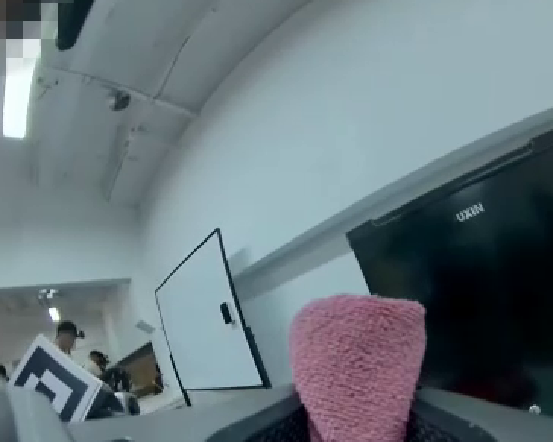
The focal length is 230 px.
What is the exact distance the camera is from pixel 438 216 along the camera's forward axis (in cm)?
27.4

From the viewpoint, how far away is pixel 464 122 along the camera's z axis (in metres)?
0.615

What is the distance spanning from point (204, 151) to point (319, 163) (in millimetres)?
1096

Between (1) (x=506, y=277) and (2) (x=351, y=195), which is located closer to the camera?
(1) (x=506, y=277)

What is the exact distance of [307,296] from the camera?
1175 millimetres

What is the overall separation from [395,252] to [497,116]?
0.728 m

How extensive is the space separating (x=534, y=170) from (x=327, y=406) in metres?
0.371

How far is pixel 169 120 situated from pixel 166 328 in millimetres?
1744

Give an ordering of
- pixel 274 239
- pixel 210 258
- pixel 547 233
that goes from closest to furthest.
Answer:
pixel 547 233, pixel 274 239, pixel 210 258

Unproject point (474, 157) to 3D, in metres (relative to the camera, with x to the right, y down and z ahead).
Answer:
(0.706, -0.281, 0.645)

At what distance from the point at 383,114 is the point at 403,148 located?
18.1 cm

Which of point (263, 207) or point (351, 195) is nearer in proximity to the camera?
point (351, 195)

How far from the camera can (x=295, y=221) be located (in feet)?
3.601

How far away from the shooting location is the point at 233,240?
1433 mm

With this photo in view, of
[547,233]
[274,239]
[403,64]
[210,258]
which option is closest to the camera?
[547,233]

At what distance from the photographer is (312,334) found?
0.069 meters

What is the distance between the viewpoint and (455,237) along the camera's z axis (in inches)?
9.96

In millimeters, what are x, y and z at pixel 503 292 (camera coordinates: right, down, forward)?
(296, 86, 194)

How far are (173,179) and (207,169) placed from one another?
1.992 ft

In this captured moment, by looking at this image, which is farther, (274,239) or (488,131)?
(274,239)

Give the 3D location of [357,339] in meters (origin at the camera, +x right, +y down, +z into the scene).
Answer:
(0.024, 0.037, 0.061)

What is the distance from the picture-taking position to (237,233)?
55.41 inches

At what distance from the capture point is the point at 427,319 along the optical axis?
0.267 metres
